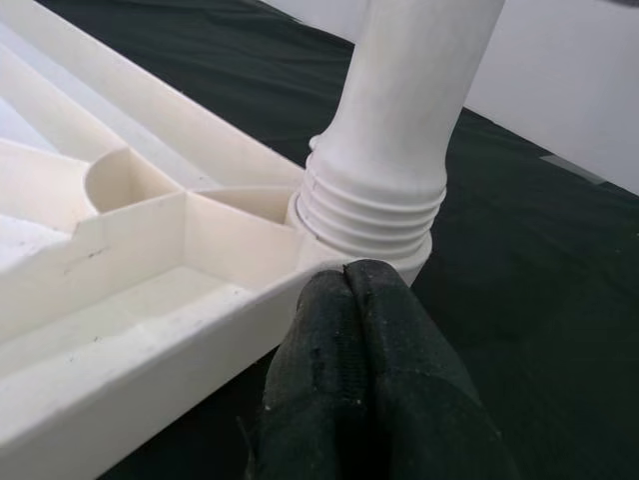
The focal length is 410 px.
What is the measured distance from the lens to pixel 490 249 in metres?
0.297

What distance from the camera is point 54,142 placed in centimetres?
23.1

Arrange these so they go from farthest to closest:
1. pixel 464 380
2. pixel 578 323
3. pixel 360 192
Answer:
1. pixel 578 323
2. pixel 360 192
3. pixel 464 380

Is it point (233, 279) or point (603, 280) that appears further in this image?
point (603, 280)

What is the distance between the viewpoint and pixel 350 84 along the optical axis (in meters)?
0.139

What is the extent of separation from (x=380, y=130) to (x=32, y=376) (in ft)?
0.473

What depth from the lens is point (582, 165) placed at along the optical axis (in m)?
0.466

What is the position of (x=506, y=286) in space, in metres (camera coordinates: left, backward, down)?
(-0.120, -0.264, 0.030)

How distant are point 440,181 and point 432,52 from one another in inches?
1.84

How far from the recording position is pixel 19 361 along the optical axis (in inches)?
5.53

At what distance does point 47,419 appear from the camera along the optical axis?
9.4cm

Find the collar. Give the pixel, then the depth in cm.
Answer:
[369,216], 14.4 cm

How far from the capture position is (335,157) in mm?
143

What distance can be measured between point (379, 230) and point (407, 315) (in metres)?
0.079

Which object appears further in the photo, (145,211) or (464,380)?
(145,211)

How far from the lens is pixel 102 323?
158mm

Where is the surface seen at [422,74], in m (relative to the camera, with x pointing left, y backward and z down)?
(-0.030, -0.122, -0.050)

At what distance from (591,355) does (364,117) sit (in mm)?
199
